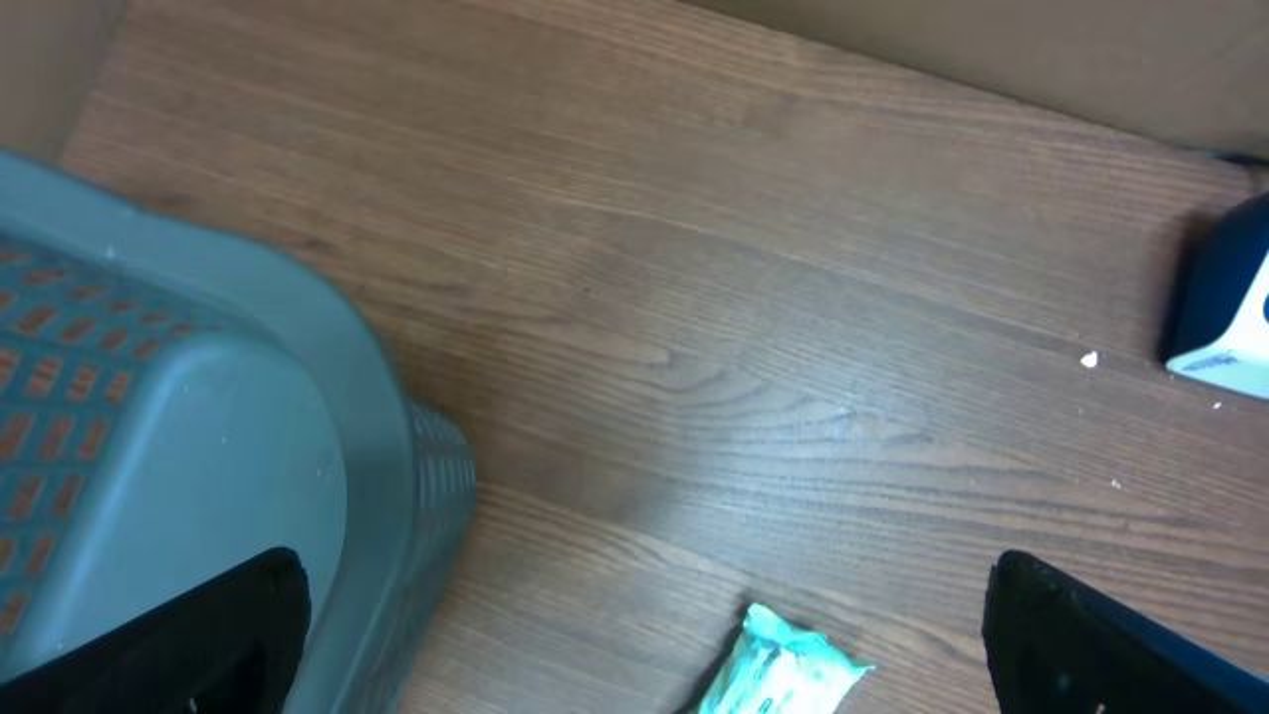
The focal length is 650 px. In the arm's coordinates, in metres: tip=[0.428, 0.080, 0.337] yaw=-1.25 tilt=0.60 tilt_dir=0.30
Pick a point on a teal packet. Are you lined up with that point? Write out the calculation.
Teal packet: at (786, 675)
Where the gripper would land, going straight down: (627, 484)
Gap right in the picture: about 0.097 m
Gap up in the picture: about -0.110 m
Picture right, in the arm's axes = (cos(yaw), sin(yaw)) = (cos(-1.25), sin(-1.25)) = (0.315, -0.949)
Picture up, in the arm's axes = (-sin(yaw), cos(yaw)) = (0.949, 0.315)
Move = gap right * picture right + gap up * picture up = 0.097 * (0.315, -0.949) + (-0.110) * (0.949, 0.315) = (-0.074, -0.127) m
New position = tip + move = (0.428, 0.080) + (-0.074, -0.127) = (0.354, -0.047) m
Length of the move = sqrt((-0.074)^2 + (-0.127)^2) = 0.147 m
Lined up (within 0.02 m)? 0.147 >= 0.02, so no
